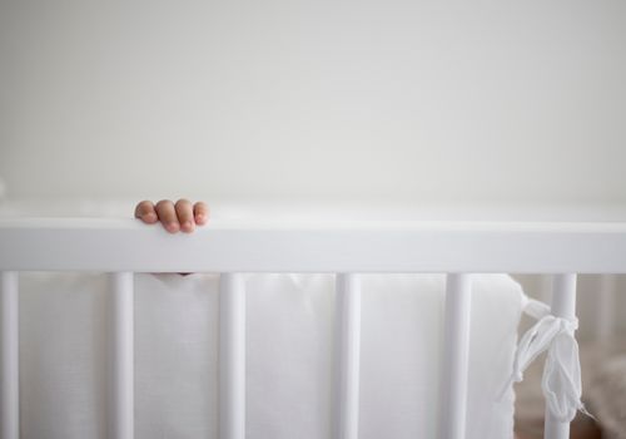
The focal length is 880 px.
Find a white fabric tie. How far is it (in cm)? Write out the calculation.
Location: (555, 365)
Endpoints: (535, 301), (569, 422)
Span in pixels = √((569 - 535)² + (422 - 301)²) = 126 px
Actual span ≈ 8.5 cm
Distance from the camera = focal length · actual span / span in pixels = 880 · 8.5 / 126 = 59.4 cm
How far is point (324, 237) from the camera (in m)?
0.581
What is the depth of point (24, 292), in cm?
60.6
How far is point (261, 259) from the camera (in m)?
0.578
